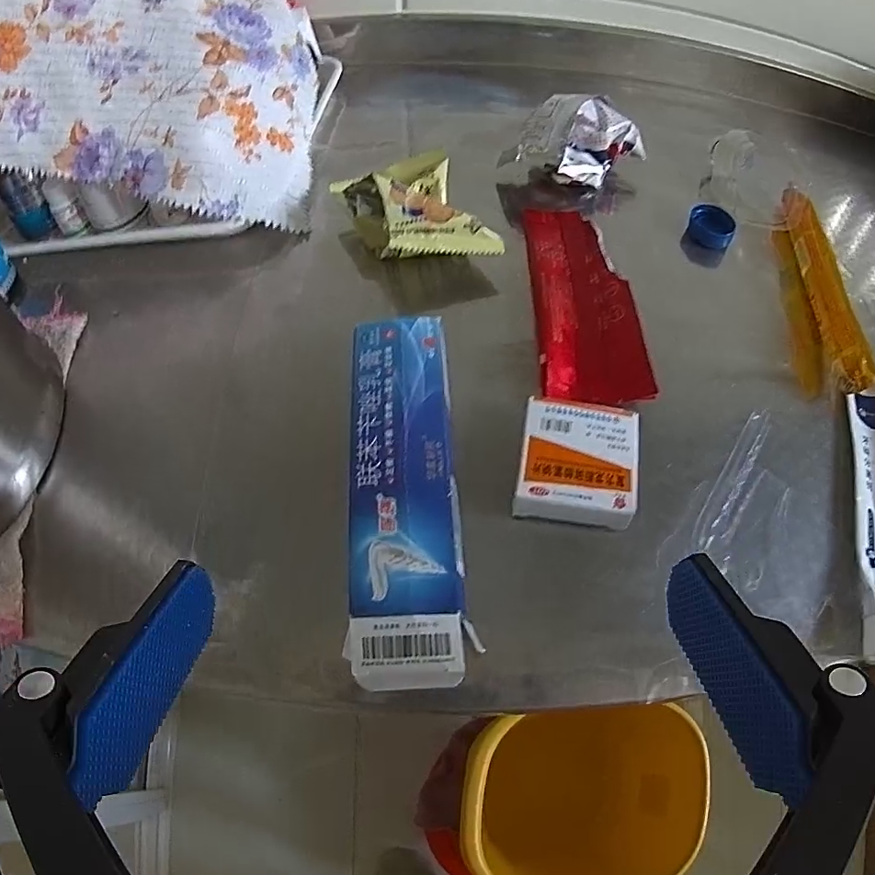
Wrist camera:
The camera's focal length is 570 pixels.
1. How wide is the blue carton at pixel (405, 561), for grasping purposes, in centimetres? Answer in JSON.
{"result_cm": 4.2}
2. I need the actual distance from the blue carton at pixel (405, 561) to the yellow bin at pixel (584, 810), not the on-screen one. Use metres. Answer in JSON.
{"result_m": 0.574}
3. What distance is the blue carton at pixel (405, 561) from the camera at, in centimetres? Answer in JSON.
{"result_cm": 20.0}
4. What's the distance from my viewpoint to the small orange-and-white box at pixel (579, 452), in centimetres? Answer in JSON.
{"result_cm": 23.3}
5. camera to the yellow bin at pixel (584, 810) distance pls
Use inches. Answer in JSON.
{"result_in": 21.0}
